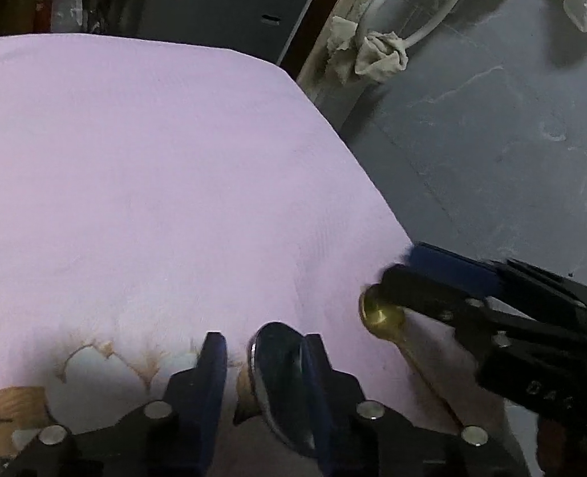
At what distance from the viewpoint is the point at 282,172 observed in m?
0.205

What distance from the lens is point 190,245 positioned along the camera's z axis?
14.3 centimetres

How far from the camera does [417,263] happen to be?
0.185 meters

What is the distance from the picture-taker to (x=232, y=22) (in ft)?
2.876

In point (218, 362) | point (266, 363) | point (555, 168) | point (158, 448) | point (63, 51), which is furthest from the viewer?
point (555, 168)

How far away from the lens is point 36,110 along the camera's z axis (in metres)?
0.144

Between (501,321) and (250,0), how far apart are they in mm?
1041

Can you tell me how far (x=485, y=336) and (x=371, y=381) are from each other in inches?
2.10

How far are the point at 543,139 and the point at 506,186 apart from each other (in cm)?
11.5

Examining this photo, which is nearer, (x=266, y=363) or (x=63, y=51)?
(x=266, y=363)

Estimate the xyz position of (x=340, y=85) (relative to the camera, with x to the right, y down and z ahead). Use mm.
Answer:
(102, -315, 673)

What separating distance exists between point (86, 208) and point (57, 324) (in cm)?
5.3

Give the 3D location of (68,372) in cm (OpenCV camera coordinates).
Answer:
(-7.0, 4.2, 8.8)

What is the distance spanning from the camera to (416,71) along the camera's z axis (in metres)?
0.663

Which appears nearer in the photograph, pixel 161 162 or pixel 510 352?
pixel 510 352

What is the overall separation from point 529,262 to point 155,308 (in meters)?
0.611

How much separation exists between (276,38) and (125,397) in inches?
45.47

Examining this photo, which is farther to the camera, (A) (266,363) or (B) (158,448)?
(A) (266,363)

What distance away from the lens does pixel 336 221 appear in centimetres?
20.1

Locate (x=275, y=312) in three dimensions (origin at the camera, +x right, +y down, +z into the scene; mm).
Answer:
(-7, 31, 142)

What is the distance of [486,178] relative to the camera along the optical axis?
57.3cm

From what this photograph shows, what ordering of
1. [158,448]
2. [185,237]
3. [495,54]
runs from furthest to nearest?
1. [495,54]
2. [185,237]
3. [158,448]

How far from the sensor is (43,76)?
16.2cm
